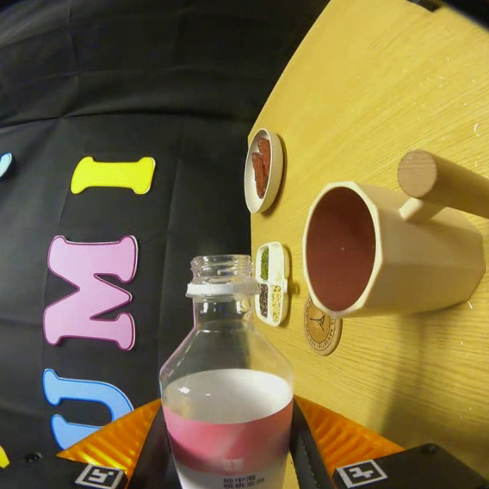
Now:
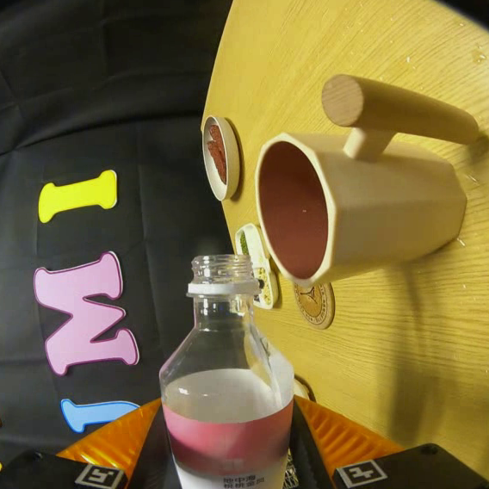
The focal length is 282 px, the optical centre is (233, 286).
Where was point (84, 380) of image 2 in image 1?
[74, 355]
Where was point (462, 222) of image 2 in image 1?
[476, 288]
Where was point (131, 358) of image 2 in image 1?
[126, 343]
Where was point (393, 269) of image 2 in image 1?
[404, 317]
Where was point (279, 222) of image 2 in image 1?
[319, 255]
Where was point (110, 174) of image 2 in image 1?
[149, 161]
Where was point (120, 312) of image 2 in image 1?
[127, 296]
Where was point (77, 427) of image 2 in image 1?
[53, 399]
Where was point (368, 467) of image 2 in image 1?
on the gripper
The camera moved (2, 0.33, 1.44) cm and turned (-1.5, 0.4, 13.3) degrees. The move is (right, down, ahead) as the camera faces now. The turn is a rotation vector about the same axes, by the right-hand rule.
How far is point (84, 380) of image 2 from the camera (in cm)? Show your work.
Same point in image 1: (74, 355)
Lens distortion: too large to triangulate
Depth by eye ≈ 67.5 cm
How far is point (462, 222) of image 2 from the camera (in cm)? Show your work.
Same point in image 1: (476, 288)
Lens distortion: too large to triangulate
Depth by eye ≈ 11.4 cm
